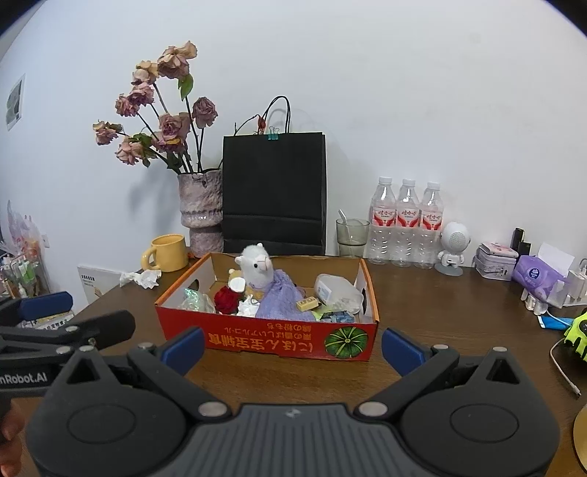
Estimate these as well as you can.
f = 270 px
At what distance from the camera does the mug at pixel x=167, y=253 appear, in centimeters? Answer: 64.3 cm
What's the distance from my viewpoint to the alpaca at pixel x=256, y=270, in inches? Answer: 17.7 in
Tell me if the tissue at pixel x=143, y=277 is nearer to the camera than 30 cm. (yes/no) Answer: No
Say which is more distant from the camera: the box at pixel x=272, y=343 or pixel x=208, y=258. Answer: Pixel x=208, y=258
